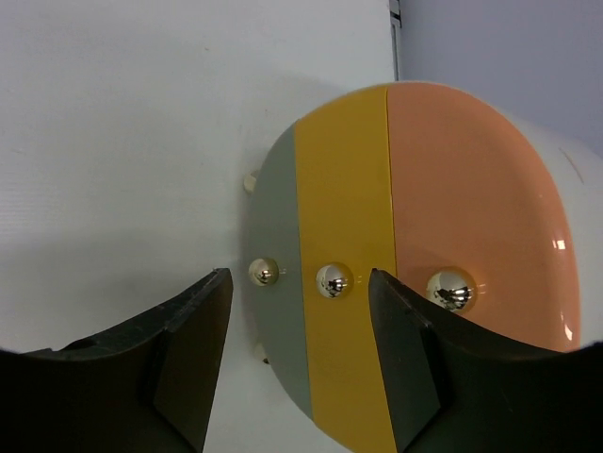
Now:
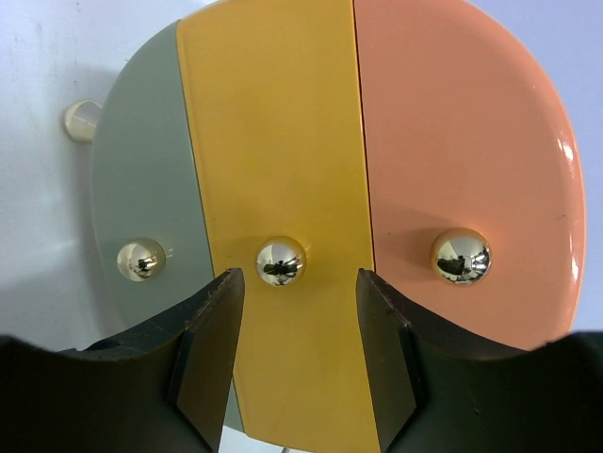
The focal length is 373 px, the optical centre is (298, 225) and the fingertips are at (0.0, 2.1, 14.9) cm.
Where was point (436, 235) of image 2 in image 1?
[434, 271]
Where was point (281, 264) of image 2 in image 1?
[334, 281]
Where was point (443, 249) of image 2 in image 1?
[432, 281]
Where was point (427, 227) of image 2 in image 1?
[432, 266]
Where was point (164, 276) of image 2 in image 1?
[276, 285]
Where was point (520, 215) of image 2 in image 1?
[504, 260]
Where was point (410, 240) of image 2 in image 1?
[419, 273]
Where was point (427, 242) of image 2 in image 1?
[427, 275]
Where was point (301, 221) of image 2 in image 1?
[352, 253]
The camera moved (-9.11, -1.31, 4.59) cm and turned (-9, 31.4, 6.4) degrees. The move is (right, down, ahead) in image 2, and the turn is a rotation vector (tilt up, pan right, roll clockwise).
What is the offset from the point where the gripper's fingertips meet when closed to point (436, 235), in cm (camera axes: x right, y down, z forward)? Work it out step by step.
In image 1: (434, 271)
Lens distortion: small
Corrected for the turn = (434, 271) rotated by (9, -31.4, -6.4) degrees = (224, 207)
Parallax in x = 224 - 436 = -212 px
Pixels from centre = 224 - 298 = -74 px
Depth = (focal length · move right - pixels from centre · move ahead) / parallax = (373 · (-9.11) - (-74) · 4.59) / (-212) = (-3398.03 - (-339.66)) / (-212) = -3058.37 / (-212) = 14.4 cm
Right of the camera = (x - centre x) · depth / focal length = (436 - 298) · 14.4 / 373 = 5.3 cm
Down from the camera = (y - centre y) · depth / focal length = (235 - 225) · 14.4 / 373 = 0.4 cm
Offset = (right, down, depth) - fingertips = (5.3, 0.4, 14.4) - (0.0, 2.1, 14.9) = (5.3, -1.7, -0.5) cm
Would closing now pinch that exact spot? no
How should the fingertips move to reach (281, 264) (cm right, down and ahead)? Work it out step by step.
In image 1: (334, 281)
Lens distortion: small
Corrected for the turn = (334, 281) rotated by (9, -31.4, -6.4) degrees = (121, 231)
Parallax in x = 121 - 281 = -160 px
Pixels from centre = 121 - 298 = -177 px
Depth = (focal length · move right - pixels from centre · move ahead) / parallax = (373 · (-9.11) - (-177) · 4.59) / (-160) = (-3398.03 - (-812.43)) / (-160) = -2585.6 / (-160) = 16.2 cm
Right of the camera = (x - centre x) · depth / focal length = (281 - 298) · 16.2 / 373 = -0.7 cm
Down from the camera = (y - centre y) · depth / focal length = (264 - 225) · 16.2 / 373 = 1.7 cm
Offset = (right, down, depth) - fingertips = (-0.7, 1.7, 16.2) - (0.0, 2.1, 14.9) = (-0.7, -0.4, 1.3) cm
Would closing now pinch that exact spot? maybe
